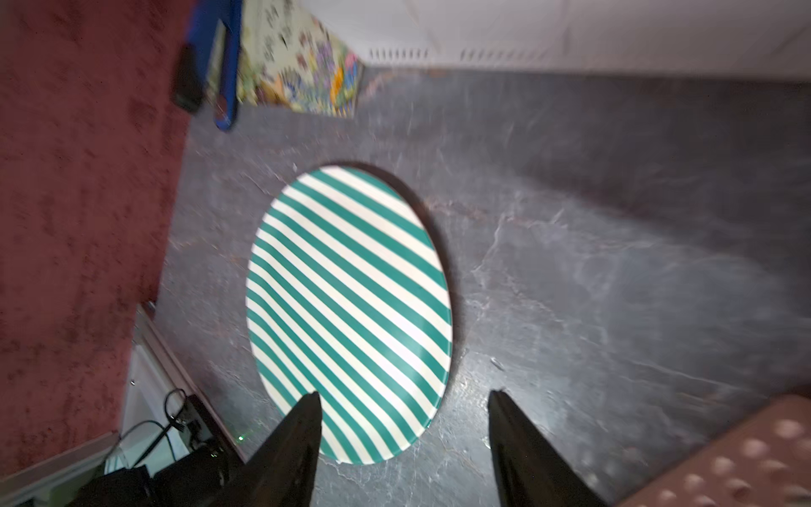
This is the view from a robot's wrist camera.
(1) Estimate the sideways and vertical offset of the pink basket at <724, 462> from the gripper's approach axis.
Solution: right by 155 millimetres; down by 58 millimetres
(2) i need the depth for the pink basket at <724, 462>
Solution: 136 millimetres
